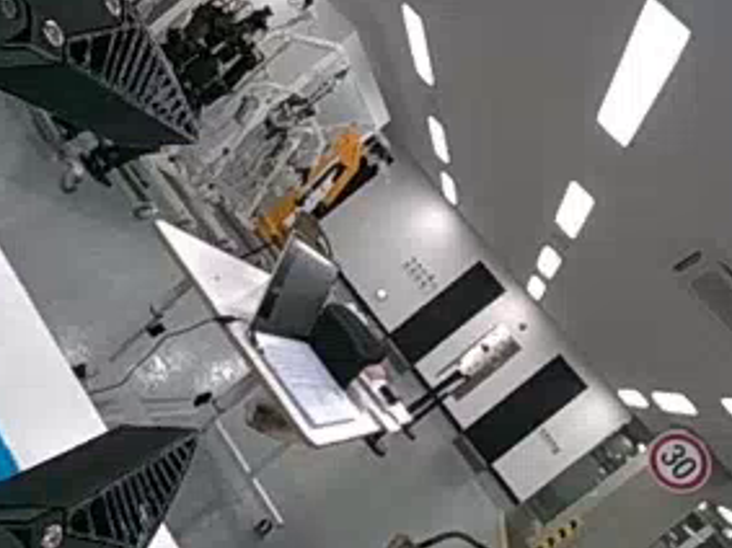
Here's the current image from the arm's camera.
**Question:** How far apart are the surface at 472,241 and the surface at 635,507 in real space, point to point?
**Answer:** Roughly 4.328 m in a straight line.

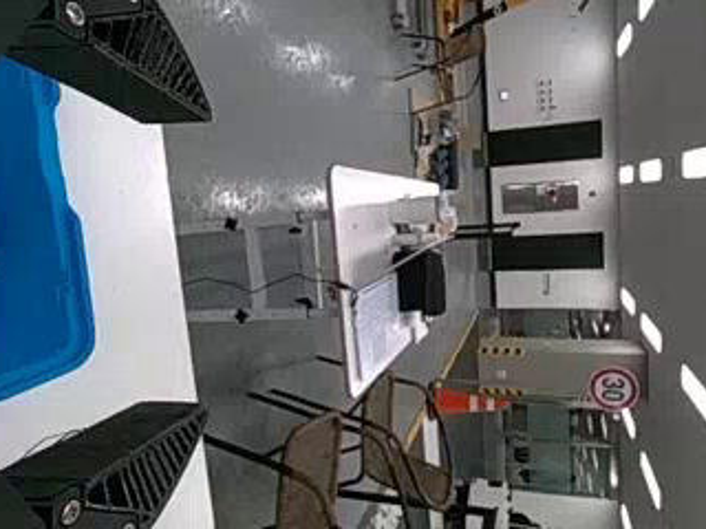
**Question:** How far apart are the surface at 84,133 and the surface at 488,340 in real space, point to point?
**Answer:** Roughly 8.455 m in a straight line.

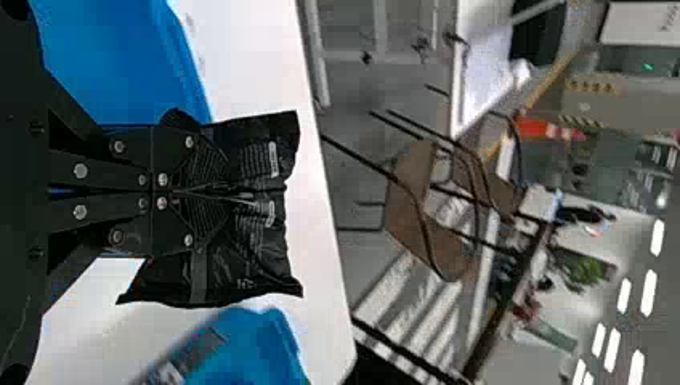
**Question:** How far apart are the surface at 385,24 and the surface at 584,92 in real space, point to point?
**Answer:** Roughly 7.309 m in a straight line.

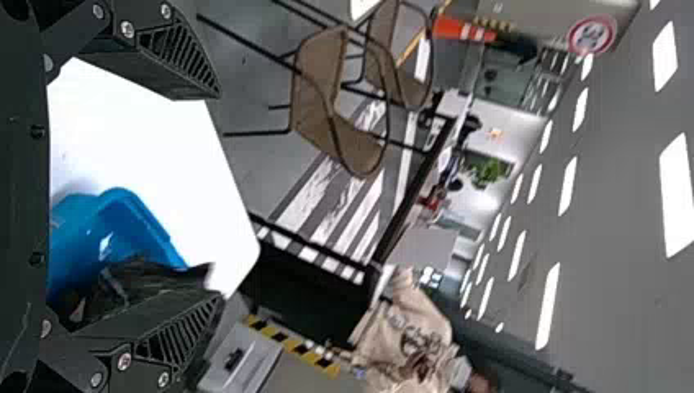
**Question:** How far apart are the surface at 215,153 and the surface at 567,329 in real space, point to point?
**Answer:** Roughly 4.616 m in a straight line.

